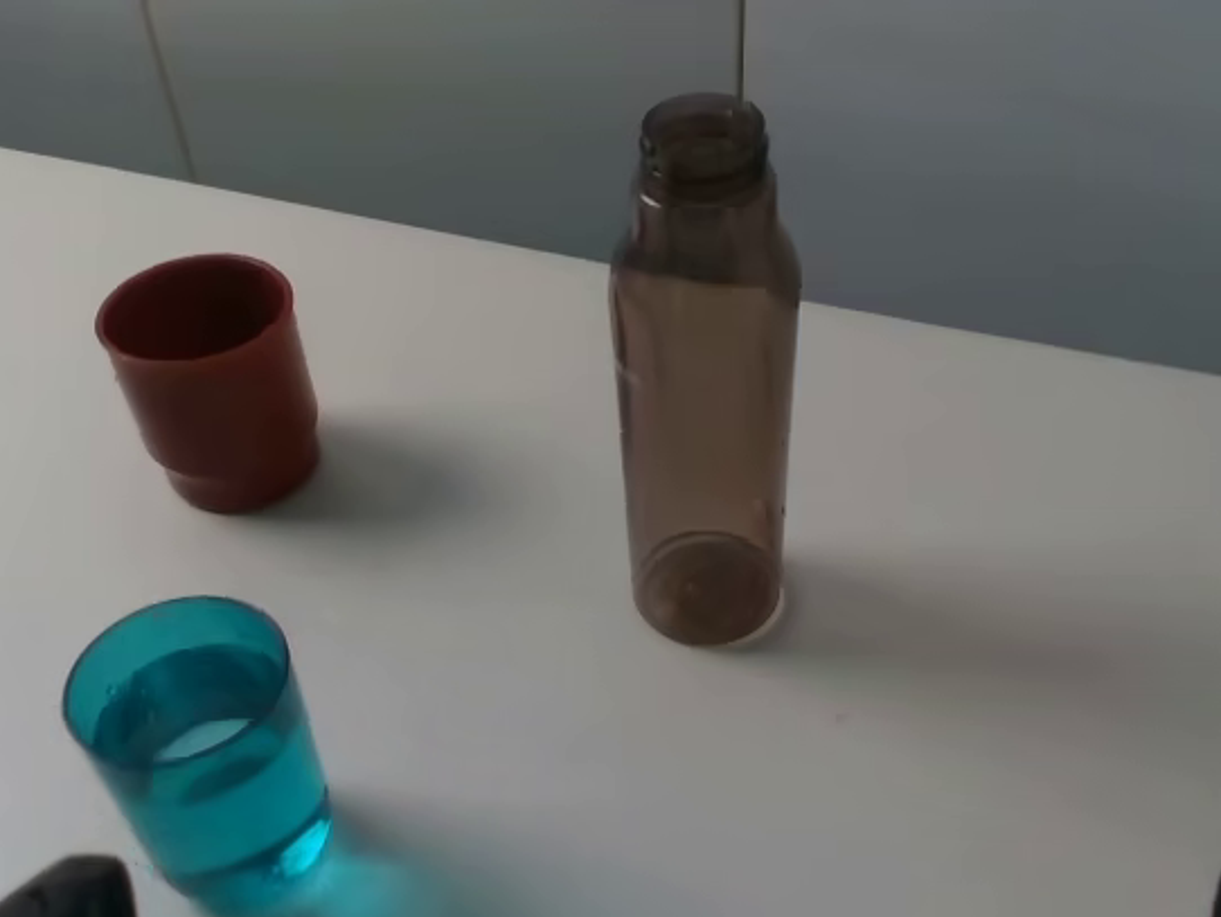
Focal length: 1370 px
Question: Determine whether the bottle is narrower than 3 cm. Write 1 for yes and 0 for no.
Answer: 0

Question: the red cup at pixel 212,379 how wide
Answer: 7.5 cm

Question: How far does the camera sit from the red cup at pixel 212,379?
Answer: 56.8 cm

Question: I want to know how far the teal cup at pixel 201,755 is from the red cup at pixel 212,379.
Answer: 20.7 cm

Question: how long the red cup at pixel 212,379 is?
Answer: 11.4 cm

